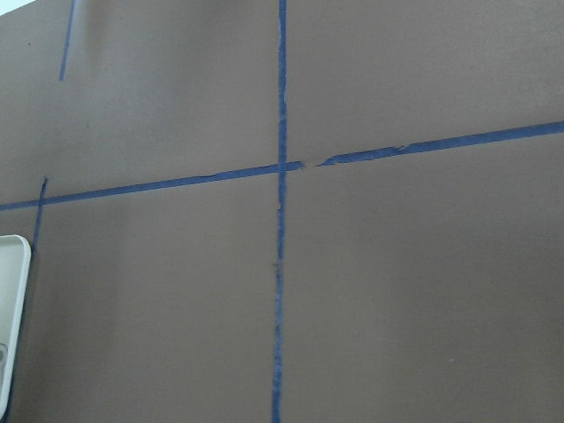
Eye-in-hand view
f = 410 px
Seen from the camera, the spot at column 411, row 88 lies at a depth of 16.6 inches.
Between the spot at column 86, row 101 and the spot at column 443, row 393, the one that comes first in depth is the spot at column 443, row 393.
For the spot at column 132, row 232 versus the spot at column 304, row 301, the deeper object is the spot at column 132, row 232.
